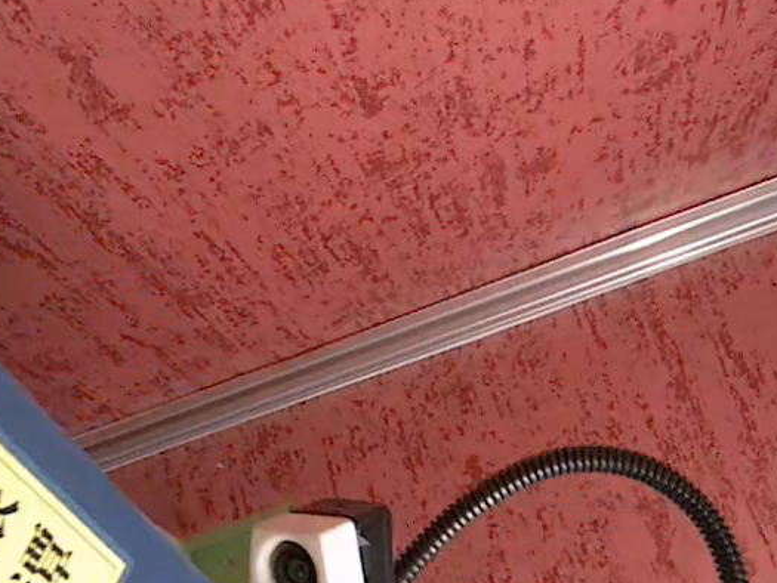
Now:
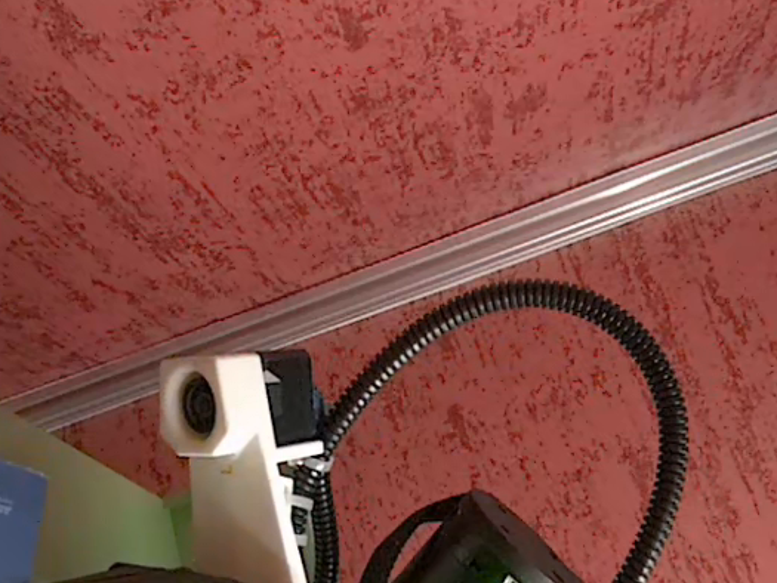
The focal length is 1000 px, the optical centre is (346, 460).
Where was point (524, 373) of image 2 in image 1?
[537, 428]
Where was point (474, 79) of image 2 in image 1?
[486, 142]
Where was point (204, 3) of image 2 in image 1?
[227, 74]
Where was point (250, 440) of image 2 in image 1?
moved
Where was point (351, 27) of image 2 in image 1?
[366, 95]
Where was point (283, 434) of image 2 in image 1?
moved
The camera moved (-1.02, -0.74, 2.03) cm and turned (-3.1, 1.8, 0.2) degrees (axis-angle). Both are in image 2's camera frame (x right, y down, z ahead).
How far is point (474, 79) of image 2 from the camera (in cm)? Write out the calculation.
Same point in image 1: (486, 142)
Lens distortion: small, but non-square pixels can throw off triangulation
Estimated depth ≈ 67.3 cm
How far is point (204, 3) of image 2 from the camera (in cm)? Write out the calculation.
Same point in image 1: (227, 74)
Lens distortion: small, but non-square pixels can throw off triangulation
Estimated depth ≈ 53.7 cm
